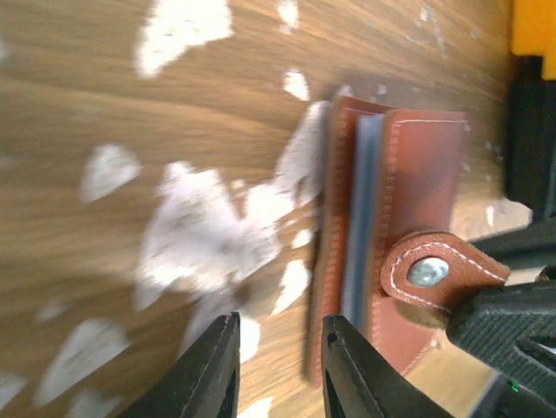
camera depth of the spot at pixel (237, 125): 8.7 centimetres
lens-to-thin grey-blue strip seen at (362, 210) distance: 11.0 centimetres
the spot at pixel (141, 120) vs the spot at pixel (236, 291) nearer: the spot at pixel (141, 120)
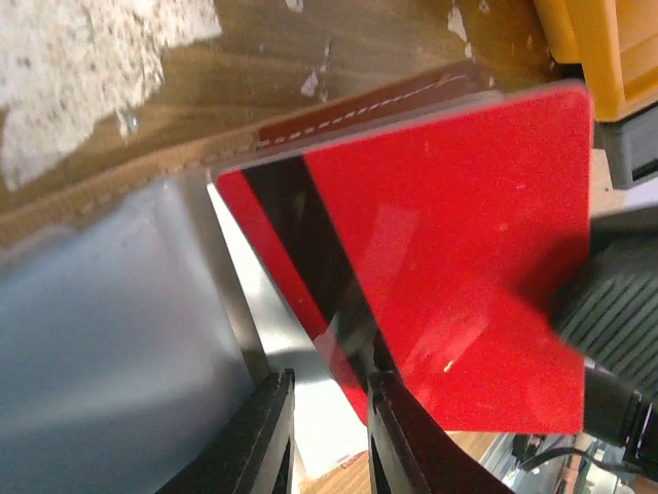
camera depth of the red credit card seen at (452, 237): 6.3 centimetres
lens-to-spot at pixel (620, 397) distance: 35.8 centimetres
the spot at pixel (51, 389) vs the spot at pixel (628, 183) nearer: the spot at pixel (51, 389)
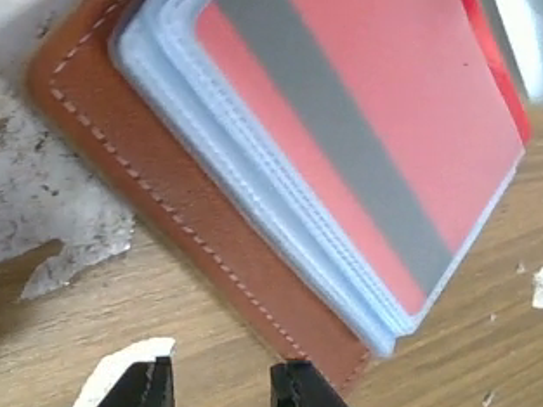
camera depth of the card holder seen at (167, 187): 11.1 centimetres
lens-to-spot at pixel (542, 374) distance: 23.4 centimetres
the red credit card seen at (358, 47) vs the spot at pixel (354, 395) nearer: the red credit card seen at (358, 47)
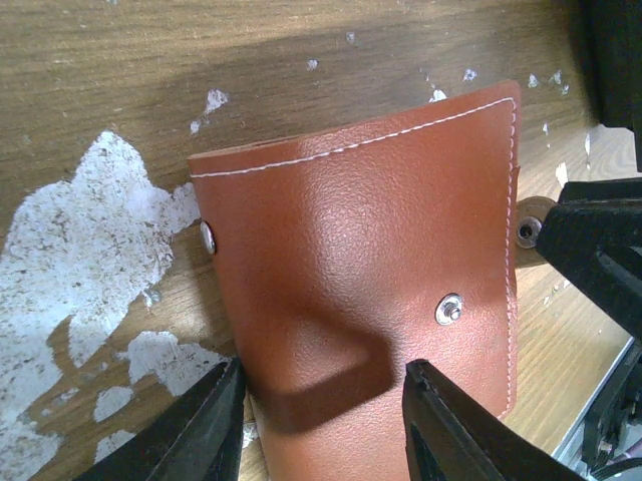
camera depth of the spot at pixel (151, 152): 7.6 centimetres
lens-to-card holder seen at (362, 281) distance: 8.4 centimetres
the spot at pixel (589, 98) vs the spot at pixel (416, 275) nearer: the spot at pixel (416, 275)
